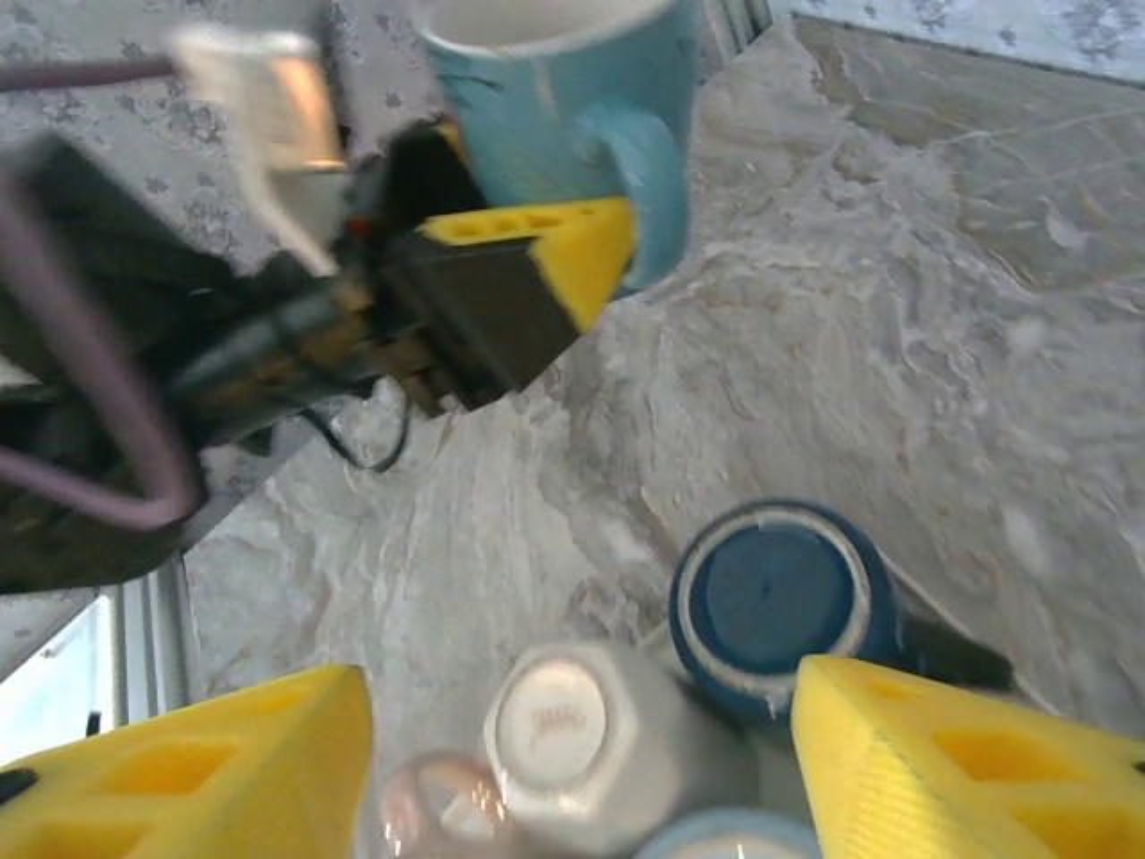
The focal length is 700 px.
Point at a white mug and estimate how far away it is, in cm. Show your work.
Pixel: (582, 718)
Edge pixels: (511, 672), (671, 820)
Span in pixels = √((671 − 511)² + (820 − 672)²) = 218 px
Physical span ≈ 7.5 cm
Depth = focal length × physical span / span in pixels = 700 × 7.5 / 218 = 24.1 cm
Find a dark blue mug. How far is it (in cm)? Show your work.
Pixel: (779, 600)
Edge pixels: (677, 656), (878, 554)
Span in pixels = √((878 − 677)² + (656 − 554)²) = 225 px
Physical span ≈ 8.2 cm
Depth = focal length × physical span / span in pixels = 700 × 8.2 / 225 = 25.5 cm
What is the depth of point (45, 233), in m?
0.21
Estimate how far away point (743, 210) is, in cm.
49.8
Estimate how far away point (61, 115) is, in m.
0.45
